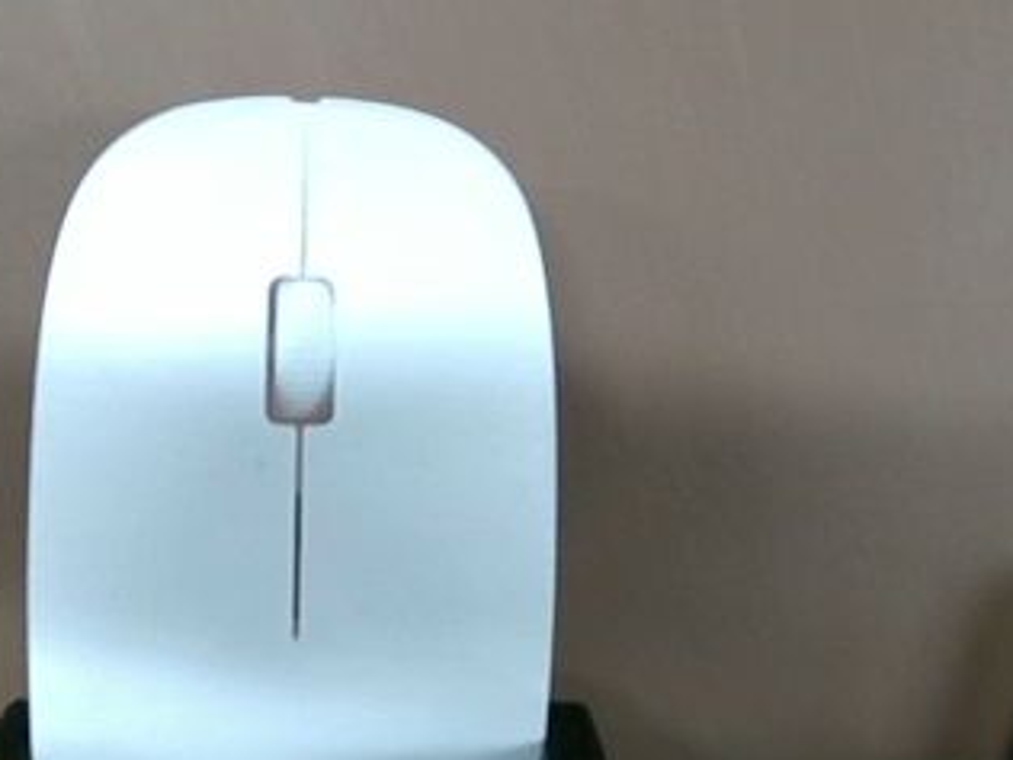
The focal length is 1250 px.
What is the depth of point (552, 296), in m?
0.169
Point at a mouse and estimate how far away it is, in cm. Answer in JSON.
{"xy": [293, 444], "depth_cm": 13.0}
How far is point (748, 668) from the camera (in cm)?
17.5
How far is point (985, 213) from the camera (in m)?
0.171
